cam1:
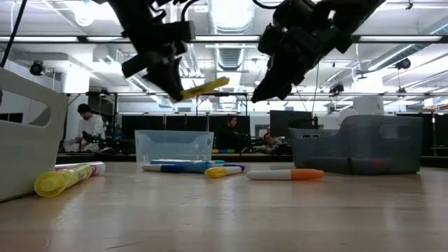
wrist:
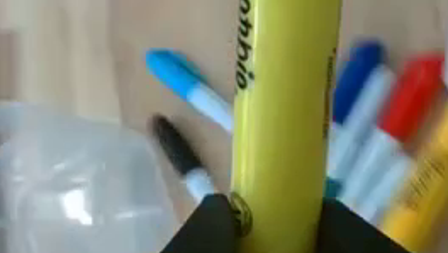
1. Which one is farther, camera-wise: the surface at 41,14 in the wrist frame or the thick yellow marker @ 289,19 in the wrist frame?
the surface at 41,14 in the wrist frame
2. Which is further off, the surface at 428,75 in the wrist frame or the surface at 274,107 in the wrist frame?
the surface at 428,75 in the wrist frame
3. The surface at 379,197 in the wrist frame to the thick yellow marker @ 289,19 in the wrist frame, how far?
15.3 cm
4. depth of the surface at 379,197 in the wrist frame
22.3 cm
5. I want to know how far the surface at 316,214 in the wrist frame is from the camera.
9.6 cm
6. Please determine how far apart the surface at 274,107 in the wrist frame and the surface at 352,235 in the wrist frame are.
2.4 cm
